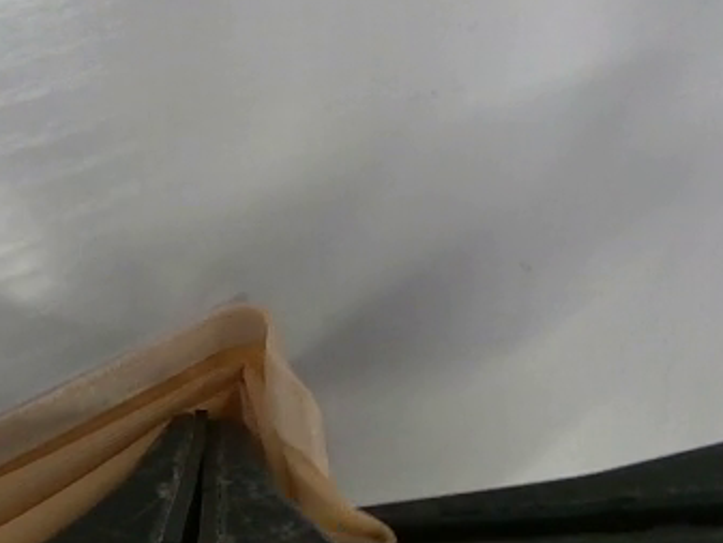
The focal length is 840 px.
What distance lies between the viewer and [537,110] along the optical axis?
0.635 ft

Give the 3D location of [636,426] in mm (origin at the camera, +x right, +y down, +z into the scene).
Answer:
(86, 49, 277)

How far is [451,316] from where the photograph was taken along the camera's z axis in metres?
0.194

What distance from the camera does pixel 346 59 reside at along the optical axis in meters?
0.152

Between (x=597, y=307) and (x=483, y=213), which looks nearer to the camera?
(x=483, y=213)

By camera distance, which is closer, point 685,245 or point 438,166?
point 438,166

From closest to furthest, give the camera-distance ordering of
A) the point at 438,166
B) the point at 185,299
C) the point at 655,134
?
1. the point at 185,299
2. the point at 438,166
3. the point at 655,134

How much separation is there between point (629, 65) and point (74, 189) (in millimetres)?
144

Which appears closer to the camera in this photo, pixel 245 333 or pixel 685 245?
pixel 245 333

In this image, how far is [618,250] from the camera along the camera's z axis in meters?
0.236

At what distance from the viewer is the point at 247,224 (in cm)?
14.6

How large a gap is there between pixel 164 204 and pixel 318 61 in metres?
0.038

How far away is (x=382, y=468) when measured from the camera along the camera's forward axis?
0.635 ft

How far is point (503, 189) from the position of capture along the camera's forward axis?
193 millimetres

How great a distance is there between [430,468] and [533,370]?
0.130 feet

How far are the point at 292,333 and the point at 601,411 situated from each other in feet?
0.430

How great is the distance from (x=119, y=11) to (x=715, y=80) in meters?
0.179

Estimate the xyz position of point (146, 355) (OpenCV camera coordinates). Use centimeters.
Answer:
(-3.6, 1.4, 13.8)

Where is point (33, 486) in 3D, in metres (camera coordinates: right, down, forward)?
(-0.053, 0.034, 0.127)

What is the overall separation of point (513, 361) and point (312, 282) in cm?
7.6

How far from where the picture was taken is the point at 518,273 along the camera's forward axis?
207 mm

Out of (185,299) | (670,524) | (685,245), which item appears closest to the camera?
(670,524)

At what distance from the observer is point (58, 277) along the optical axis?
12.4 cm
